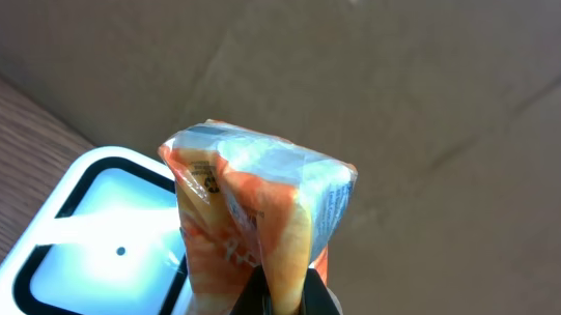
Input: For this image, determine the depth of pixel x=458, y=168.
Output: Around 0.196 m
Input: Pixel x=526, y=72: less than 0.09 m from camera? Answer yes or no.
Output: No
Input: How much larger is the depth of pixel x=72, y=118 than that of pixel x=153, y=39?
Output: Around 0.066 m
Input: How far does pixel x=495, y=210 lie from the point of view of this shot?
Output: Around 0.202 m
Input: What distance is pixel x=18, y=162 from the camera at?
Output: Around 0.247 m
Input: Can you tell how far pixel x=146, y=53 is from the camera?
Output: Around 0.231 m
